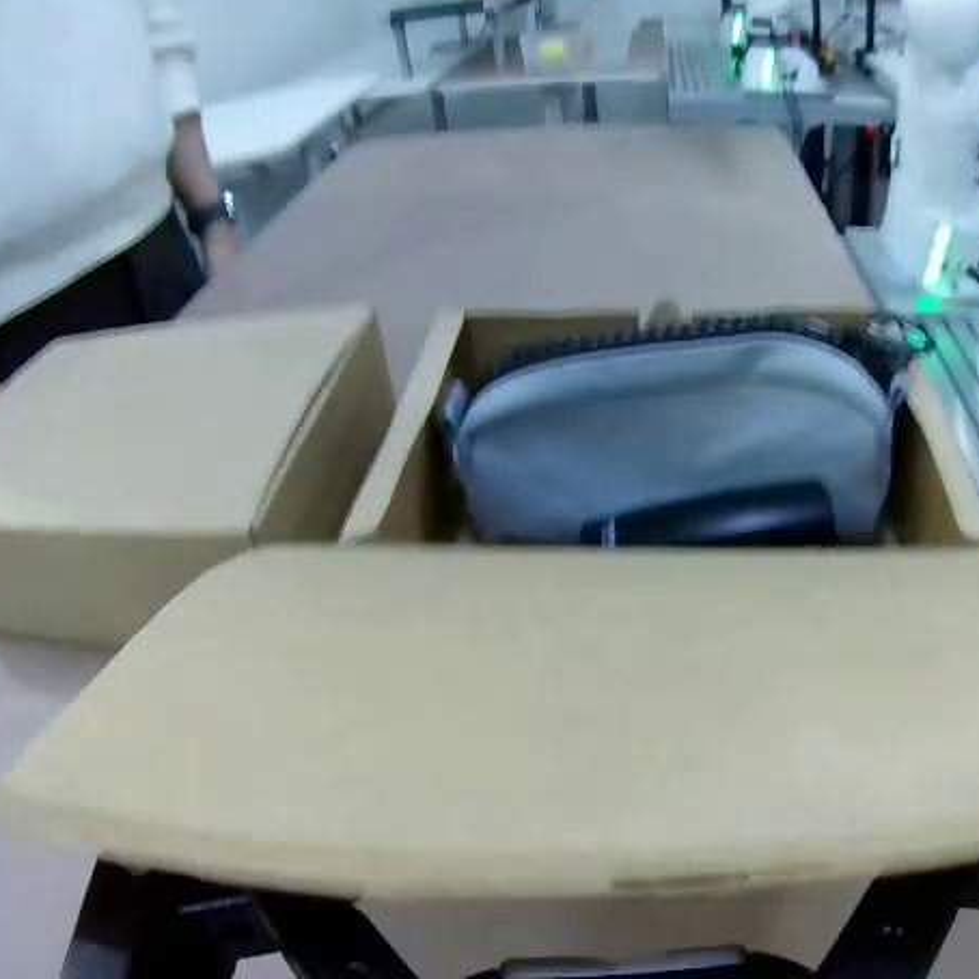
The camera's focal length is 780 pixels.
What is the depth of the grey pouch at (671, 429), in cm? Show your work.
Actual size: about 20.3 cm
Edge pixels: (447, 433), (891, 426)
Size in the image = sqrt((891 - 447)^2 + (433 - 426)^2) = 444 px
Depth = focal length * actual size / size in the image = 780 * 20.3 / 444 = 35.7 cm
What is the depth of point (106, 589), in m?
0.31
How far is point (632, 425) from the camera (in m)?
0.35
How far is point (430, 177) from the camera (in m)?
0.86
